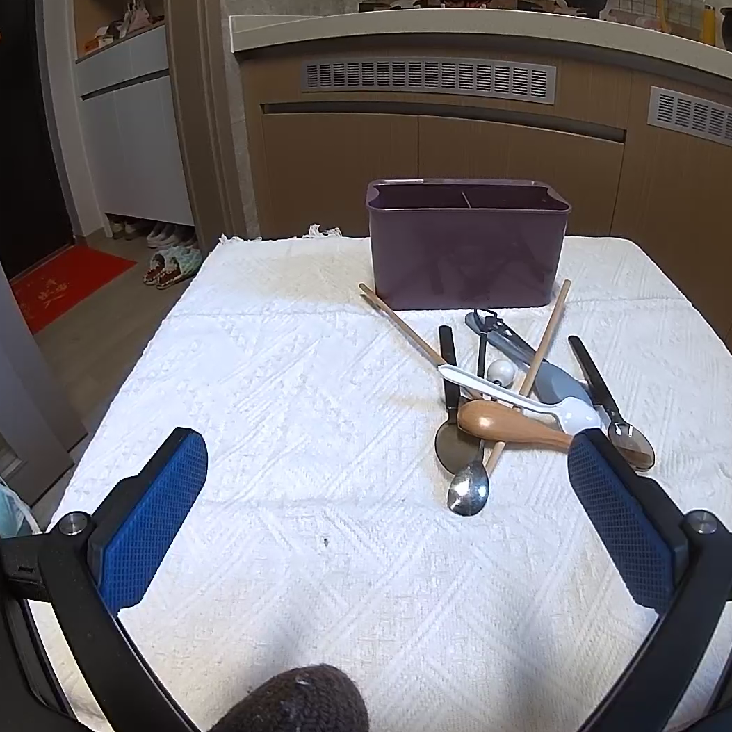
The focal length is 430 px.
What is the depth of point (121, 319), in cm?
131.1
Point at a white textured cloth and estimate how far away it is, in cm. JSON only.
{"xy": [318, 543], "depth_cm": 22.0}
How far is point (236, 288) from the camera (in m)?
0.461
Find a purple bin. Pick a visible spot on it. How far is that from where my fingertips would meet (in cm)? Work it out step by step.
Where the fingertips would meet: at (387, 417), depth ~ 13.1 cm
Purple bin: at (450, 242), depth ~ 37.5 cm
Ahead = object depth - fingertip depth = 37.5 - 13.1 = 24.4 cm
Right of the fingertips ~ 5.5 cm
Down from the fingertips ~ -9.1 cm
Straight-line distance = sqrt(ahead**2 + right**2 + down**2) = sqrt(24.4**2 + 5.5**2 + (-9.1)**2) = 26.6 cm
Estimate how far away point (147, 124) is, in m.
1.440
